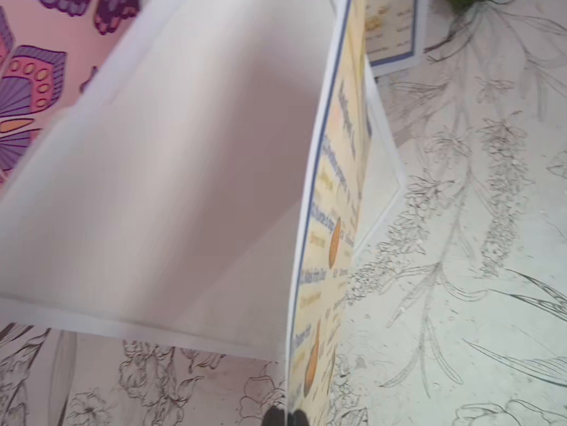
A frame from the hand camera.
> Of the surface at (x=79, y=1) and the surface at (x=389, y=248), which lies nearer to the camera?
The surface at (x=389, y=248) is nearer the lens.
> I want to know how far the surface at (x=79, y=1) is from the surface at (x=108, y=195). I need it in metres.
~0.422 metres
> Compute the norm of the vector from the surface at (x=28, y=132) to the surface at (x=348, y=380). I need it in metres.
Roughly 0.526 metres in a straight line.
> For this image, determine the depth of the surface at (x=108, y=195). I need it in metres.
About 0.181 metres.
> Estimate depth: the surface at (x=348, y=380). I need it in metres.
Close to 0.366 metres.
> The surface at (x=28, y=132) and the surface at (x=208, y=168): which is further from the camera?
The surface at (x=28, y=132) is farther.
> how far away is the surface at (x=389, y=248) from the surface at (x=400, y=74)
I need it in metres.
Around 0.198 metres, point to point.
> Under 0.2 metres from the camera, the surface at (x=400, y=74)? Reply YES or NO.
NO
